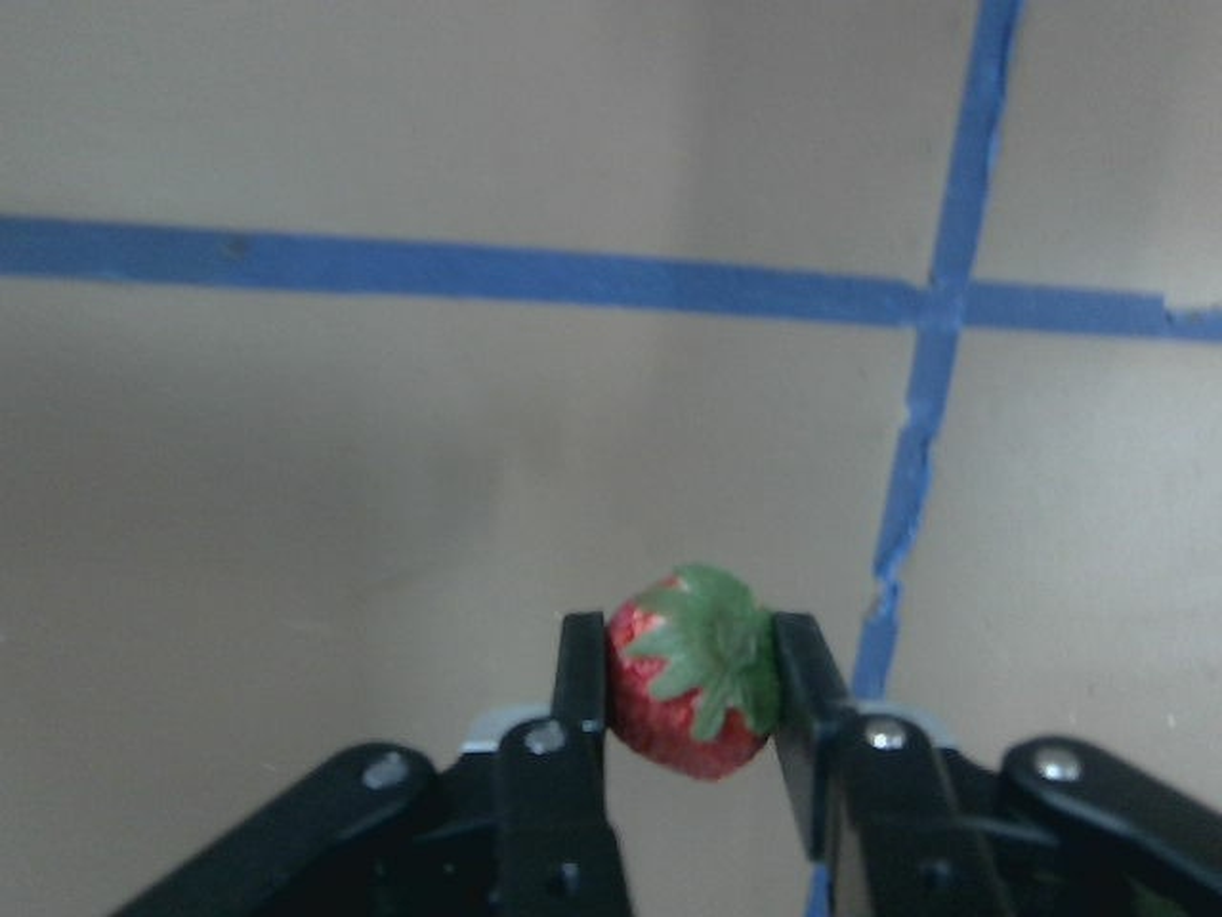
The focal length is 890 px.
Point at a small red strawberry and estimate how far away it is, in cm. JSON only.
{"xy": [692, 669], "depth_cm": 13.8}
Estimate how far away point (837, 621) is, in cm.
20.9
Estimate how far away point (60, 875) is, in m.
0.189
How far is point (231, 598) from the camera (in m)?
0.176
